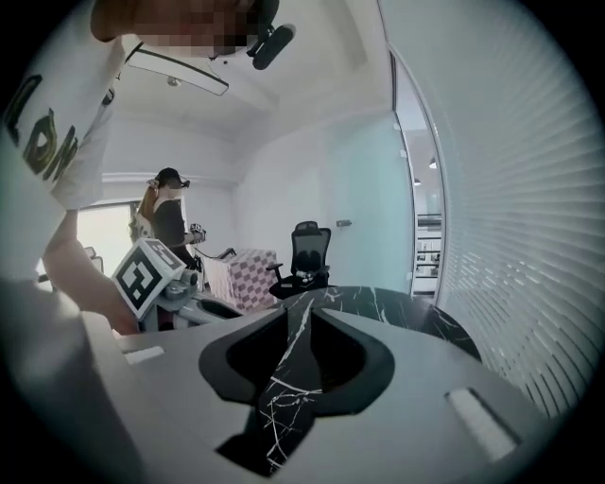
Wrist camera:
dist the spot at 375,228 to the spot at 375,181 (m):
0.55
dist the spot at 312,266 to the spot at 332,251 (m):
0.40
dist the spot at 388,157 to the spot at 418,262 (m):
1.46
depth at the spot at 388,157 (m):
1.40
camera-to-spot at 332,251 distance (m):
1.91
